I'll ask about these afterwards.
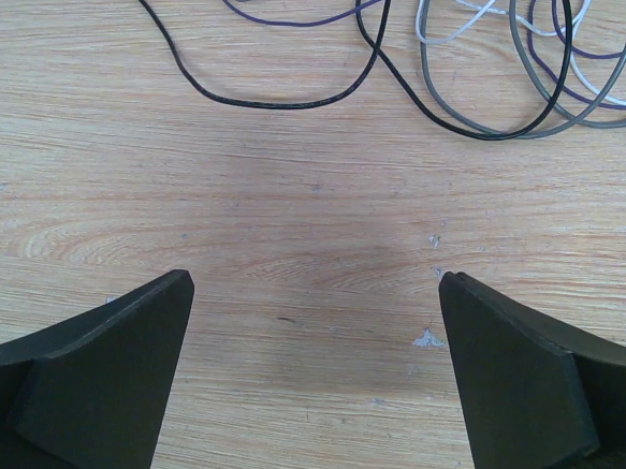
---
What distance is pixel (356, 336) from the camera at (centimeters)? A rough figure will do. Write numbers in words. Eighteen centimetres
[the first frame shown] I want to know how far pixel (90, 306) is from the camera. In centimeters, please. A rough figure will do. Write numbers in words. Nineteen centimetres
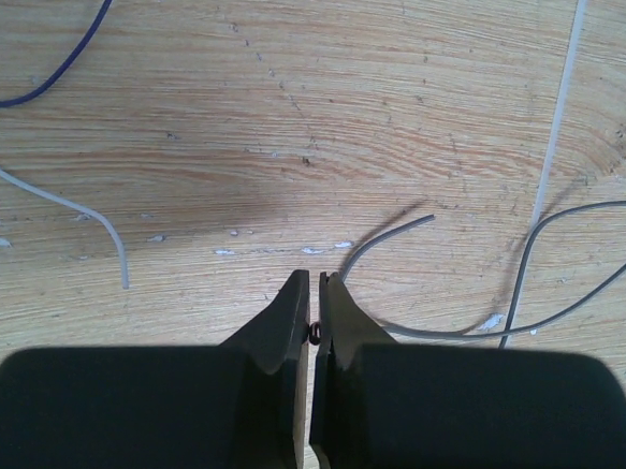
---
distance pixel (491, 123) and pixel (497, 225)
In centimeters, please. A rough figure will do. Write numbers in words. Five centimetres
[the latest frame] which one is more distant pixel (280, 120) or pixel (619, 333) Pixel (619, 333)
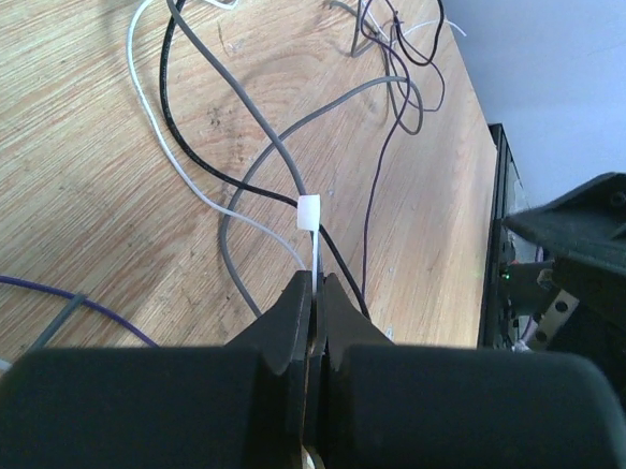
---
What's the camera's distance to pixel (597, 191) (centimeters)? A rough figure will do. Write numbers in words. Seventeen centimetres
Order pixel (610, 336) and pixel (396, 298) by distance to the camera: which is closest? Pixel (610, 336)
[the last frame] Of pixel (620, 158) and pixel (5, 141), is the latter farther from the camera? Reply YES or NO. NO
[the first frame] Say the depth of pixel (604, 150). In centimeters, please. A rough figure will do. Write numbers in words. Nineteen centimetres
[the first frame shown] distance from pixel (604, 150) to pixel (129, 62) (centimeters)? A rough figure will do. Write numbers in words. Twenty-five centimetres
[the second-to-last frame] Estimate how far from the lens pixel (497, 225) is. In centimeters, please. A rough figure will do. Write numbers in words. Twenty-two centimetres
